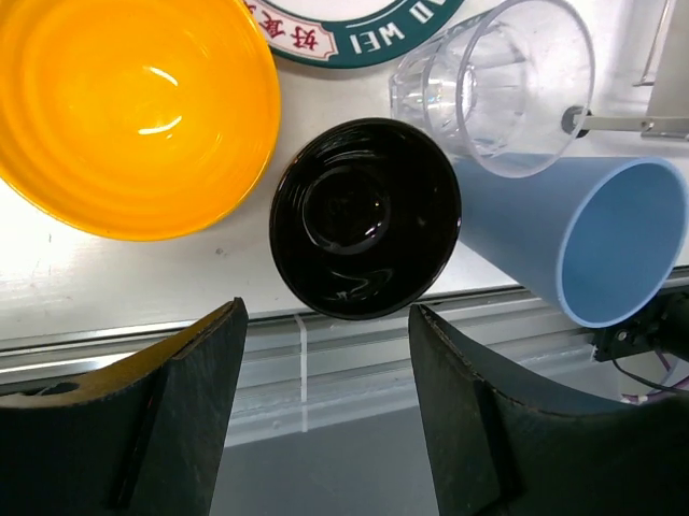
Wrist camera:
Operator: What's the as-the-crow-flies distance from the small orange bowl at [130, 108] to the surface at [100, 71] in mm?
Robot: 20
Operator: Which one is deeper in the image, the surface at [410, 231] or the small orange bowl at [130, 108]?
Robot: surface at [410, 231]
Operator: Depth of the surface at [289, 446] from the viewer in mm?
Robot: 327
Operator: From the camera's point of view, which is nearer: the surface at [319, 220] or the surface at [100, 71]?
Robot: surface at [100, 71]
Operator: depth from camera for the surface at [385, 37]
(in mm)
Robot: 239
Operator: What's the depth to the surface at [338, 105] in mm?
Robot: 260
